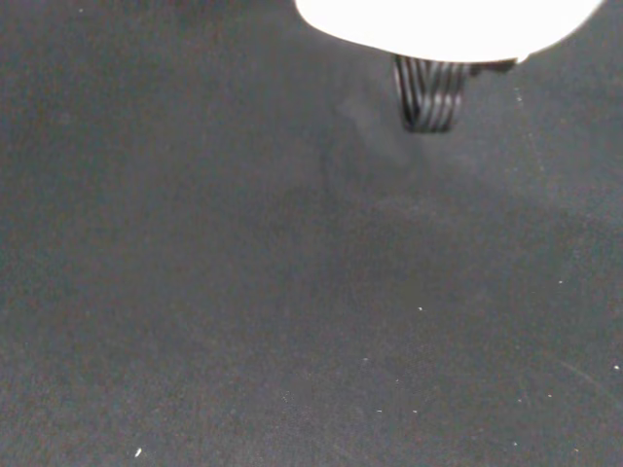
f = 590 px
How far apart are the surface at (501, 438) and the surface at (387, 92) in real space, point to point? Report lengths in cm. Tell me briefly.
Around 14.8 cm, point to point.
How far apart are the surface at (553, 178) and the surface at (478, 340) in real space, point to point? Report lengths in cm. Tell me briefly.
Around 7.6 cm, point to point.
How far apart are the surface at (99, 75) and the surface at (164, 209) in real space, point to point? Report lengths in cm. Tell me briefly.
Around 6.1 cm, point to point.
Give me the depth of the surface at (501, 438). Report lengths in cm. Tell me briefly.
Close to 23.8 cm.
